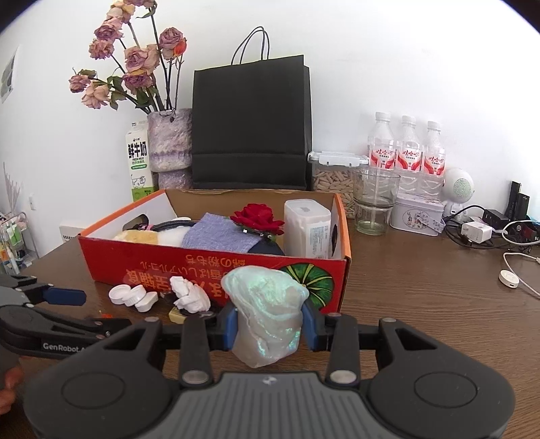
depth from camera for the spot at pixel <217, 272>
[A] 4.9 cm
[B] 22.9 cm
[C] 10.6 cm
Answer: B
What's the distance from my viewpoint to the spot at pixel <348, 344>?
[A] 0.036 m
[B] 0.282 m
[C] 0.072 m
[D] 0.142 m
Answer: C
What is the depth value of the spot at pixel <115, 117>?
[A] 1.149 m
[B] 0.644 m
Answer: B
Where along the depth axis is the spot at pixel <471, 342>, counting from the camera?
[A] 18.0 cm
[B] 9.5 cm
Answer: A
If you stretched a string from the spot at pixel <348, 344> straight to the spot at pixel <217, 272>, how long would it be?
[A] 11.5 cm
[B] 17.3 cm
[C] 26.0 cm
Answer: B
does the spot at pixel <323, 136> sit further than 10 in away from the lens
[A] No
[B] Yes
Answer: B
